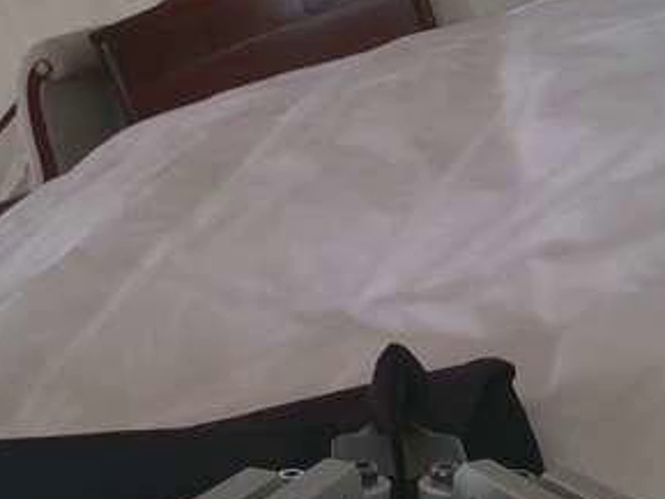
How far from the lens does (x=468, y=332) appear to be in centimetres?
39.7

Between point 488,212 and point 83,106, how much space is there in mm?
2925

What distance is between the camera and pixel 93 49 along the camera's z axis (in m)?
3.182

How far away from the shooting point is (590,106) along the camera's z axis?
579 millimetres

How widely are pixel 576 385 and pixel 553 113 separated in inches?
13.21

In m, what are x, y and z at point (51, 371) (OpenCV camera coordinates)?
(-0.163, 0.071, 0.524)

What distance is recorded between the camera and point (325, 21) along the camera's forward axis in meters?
3.071

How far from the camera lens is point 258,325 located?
0.489 m

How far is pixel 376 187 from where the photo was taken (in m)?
0.621

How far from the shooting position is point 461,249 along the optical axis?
0.483 meters

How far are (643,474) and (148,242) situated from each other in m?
0.533

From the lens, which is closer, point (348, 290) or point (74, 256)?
point (348, 290)

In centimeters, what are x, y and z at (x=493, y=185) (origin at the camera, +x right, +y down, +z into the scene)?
(9.8, -3.9, 54.6)

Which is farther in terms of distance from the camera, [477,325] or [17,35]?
[17,35]

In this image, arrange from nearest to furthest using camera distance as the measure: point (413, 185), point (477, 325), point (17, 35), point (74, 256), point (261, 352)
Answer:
1. point (477, 325)
2. point (261, 352)
3. point (413, 185)
4. point (74, 256)
5. point (17, 35)

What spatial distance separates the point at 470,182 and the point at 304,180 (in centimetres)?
18.9

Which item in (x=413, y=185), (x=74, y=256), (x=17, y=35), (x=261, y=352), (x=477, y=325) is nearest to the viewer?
(x=477, y=325)

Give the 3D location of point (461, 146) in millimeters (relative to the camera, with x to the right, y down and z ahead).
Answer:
(92, -74, 643)

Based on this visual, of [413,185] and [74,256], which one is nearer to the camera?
[413,185]

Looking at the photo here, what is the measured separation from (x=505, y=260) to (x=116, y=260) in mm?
351

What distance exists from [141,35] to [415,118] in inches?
101.90

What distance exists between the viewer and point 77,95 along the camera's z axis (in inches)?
125.18

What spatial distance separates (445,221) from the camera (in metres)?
0.524
